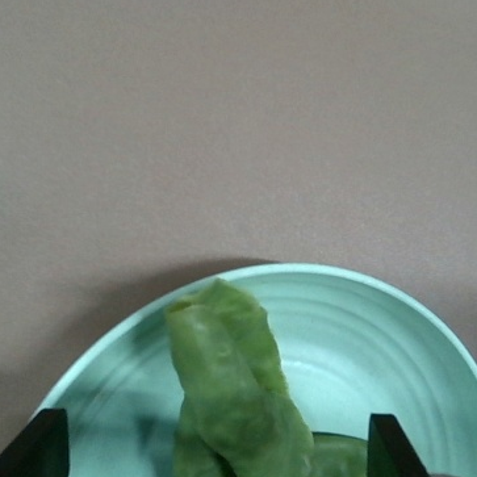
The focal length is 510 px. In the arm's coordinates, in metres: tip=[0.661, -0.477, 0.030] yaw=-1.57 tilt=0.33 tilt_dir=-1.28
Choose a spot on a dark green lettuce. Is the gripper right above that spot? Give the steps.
Dark green lettuce: pixel (235, 423)
Going straight down, the gripper lands at: (219, 437)
Gap right in the image ≈ 0.006 m
Gap up in the image ≈ 0.005 m
Image right, in the arm's axes = (cos(yaw), sin(yaw)) = (cos(-1.57), sin(-1.57)) = (0.001, -1.000)
Image up, in the arm's axes = (-sin(yaw), cos(yaw)) = (1.000, 0.001)
Move = gap right × image right + gap up × image up = 0.006 × (0.001, -1.000) + 0.005 × (1.000, 0.001) = (0.005, -0.006) m
Goal = tip + move = (0.661, -0.477) + (0.005, -0.006) = (0.666, -0.483) m
Distance to move = √(0.005² + (-0.006)²) = 0.008 m
Lined up (within 0.02 m)? 0.008 < 0.02, so yes
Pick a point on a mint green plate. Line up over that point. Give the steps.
Mint green plate: pixel (393, 344)
Going straight down, the gripper lands at: (219, 437)
Gap right in the image ≈ 0.078 m
Gap up in the image ≈ 0.021 m
Image right, in the arm's axes = (cos(yaw), sin(yaw)) = (cos(-1.57), sin(-1.57)) = (0.001, -1.000)
Image up, in the arm's axes = (-sin(yaw), cos(yaw)) = (1.000, 0.001)
Move = gap right × image right + gap up × image up = 0.078 × (0.001, -1.000) + 0.021 × (1.000, 0.001) = (0.021, -0.078) m
Goal = tip + move = (0.661, -0.477) + (0.021, -0.078) = (0.682, -0.555) m
Distance to move = √(0.021² + (-0.078)²) = 0.081 m
Lined up before moving (within 0.02 m)? 0.081 ≥ 0.02, so no
